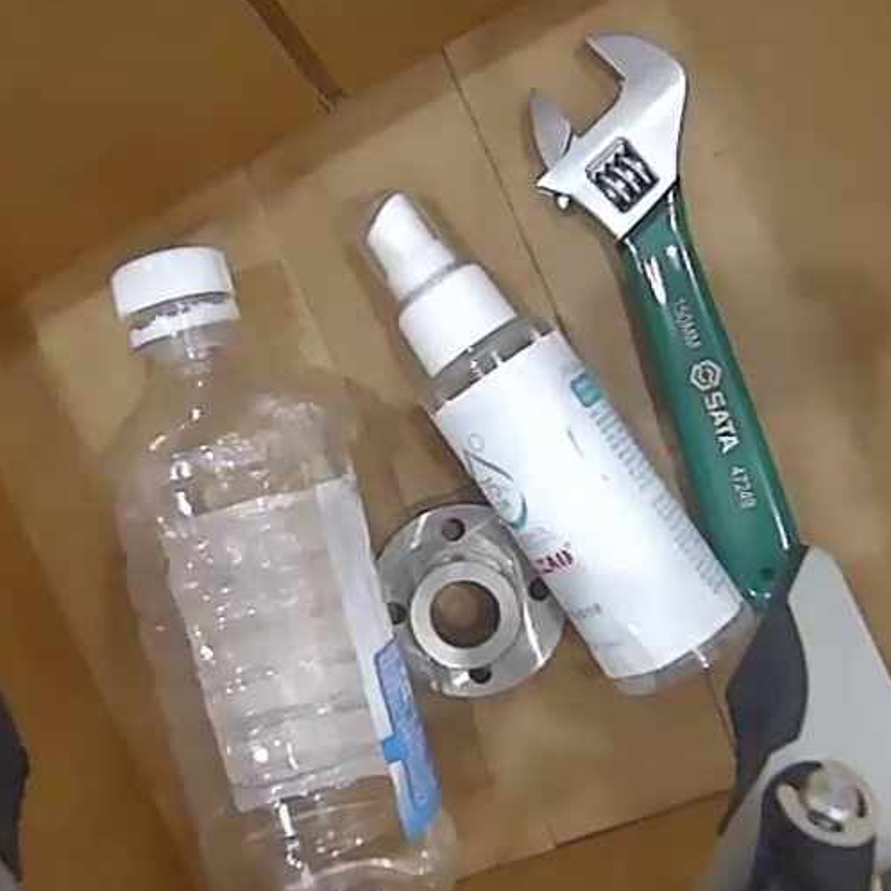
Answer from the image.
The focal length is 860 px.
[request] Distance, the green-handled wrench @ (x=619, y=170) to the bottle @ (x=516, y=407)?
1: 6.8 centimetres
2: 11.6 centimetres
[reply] 1
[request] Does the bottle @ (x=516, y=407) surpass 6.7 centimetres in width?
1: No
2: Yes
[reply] 1
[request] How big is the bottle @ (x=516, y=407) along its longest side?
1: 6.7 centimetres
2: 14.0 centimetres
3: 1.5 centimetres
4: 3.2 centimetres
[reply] 2
